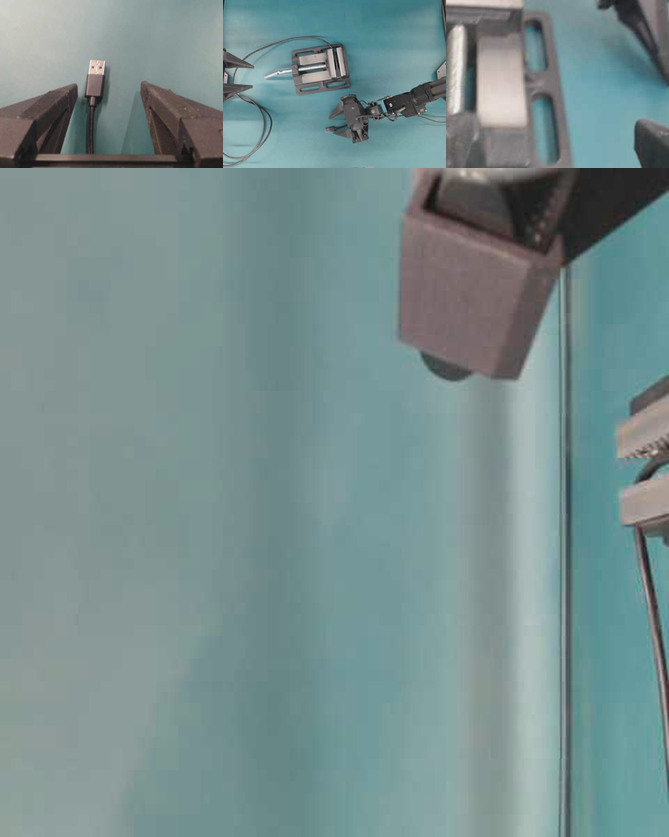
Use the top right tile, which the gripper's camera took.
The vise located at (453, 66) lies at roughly 36 centimeters from the camera.
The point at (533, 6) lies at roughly 50 centimeters from the camera.
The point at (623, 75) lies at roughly 45 centimeters from the camera.
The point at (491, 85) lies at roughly 37 centimeters from the camera.
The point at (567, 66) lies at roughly 44 centimeters from the camera.
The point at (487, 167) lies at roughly 33 centimeters from the camera.
